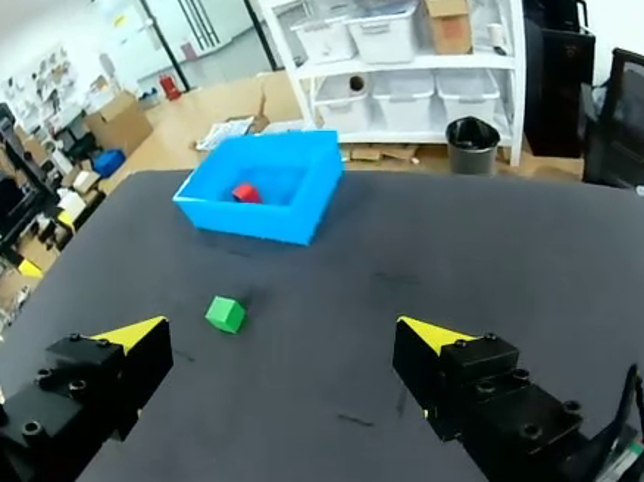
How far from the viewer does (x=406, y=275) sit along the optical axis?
1.108 feet

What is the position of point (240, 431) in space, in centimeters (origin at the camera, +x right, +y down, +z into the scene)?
(-7.7, 19.6, 26.6)

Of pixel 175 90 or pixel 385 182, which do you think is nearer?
pixel 385 182

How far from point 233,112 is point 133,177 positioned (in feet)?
7.078

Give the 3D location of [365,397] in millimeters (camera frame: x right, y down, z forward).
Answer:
(43, 147, 265)

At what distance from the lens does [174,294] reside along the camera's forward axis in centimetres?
40.8

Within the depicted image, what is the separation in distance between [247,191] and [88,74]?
4918 mm

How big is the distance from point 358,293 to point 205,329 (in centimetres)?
19.2

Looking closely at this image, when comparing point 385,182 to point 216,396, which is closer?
point 216,396

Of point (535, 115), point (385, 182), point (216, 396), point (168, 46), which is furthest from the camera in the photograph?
point (168, 46)

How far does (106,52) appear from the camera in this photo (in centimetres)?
307.8

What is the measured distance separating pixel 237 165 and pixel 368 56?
37.71 inches

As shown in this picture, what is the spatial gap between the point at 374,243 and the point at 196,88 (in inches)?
166.62

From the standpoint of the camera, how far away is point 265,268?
0.400 metres

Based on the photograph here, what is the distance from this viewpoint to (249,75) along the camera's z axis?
3283 millimetres

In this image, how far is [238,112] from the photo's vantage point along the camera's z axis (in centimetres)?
255.1

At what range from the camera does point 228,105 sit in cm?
277.5

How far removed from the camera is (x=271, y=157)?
0.520 meters

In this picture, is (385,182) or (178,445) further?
(385,182)

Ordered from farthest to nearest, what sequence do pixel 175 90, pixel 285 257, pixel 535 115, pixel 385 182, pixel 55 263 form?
pixel 175 90, pixel 535 115, pixel 55 263, pixel 385 182, pixel 285 257

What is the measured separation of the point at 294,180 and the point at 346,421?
1.215 ft

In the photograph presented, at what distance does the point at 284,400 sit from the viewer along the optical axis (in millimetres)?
281

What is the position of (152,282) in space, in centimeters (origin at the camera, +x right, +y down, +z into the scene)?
(-26.4, 7.1, 43.6)
